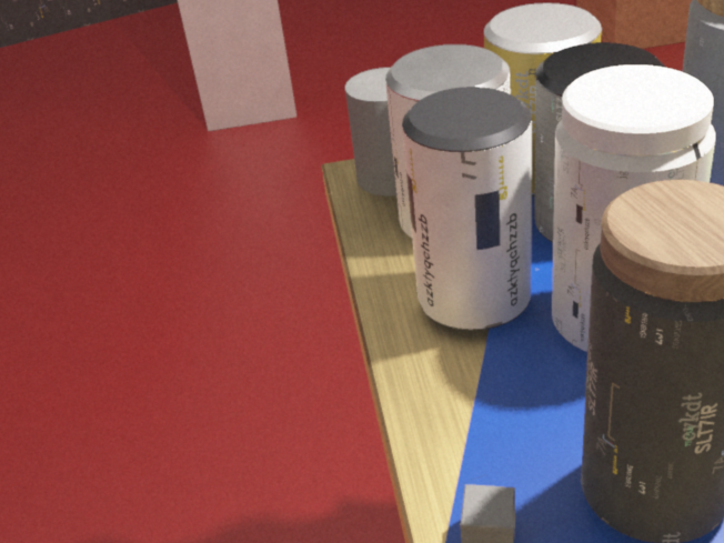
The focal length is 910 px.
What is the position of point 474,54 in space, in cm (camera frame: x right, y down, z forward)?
(6.8, -13.1, 54.8)

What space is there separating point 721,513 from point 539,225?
0.237 meters

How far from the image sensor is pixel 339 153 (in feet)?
6.919

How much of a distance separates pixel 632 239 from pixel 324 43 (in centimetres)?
242.9

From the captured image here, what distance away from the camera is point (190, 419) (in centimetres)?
146.0

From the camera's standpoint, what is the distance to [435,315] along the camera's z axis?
1.677 ft

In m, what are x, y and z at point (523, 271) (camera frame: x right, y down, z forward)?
(0.089, 0.000, 0.496)

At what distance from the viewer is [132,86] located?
254.2 centimetres

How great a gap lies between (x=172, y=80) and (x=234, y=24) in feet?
1.590

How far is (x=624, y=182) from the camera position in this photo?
1.340 feet

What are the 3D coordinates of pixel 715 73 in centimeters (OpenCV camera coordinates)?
(21.4, -12.0, 54.2)

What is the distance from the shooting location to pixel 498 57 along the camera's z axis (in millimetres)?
542

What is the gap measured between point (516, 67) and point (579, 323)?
17.9 centimetres

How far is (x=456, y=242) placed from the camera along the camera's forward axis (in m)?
0.471

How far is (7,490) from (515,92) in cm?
111.6

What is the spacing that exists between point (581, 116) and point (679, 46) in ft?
7.152

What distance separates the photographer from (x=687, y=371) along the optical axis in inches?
12.59

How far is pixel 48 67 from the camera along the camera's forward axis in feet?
8.906
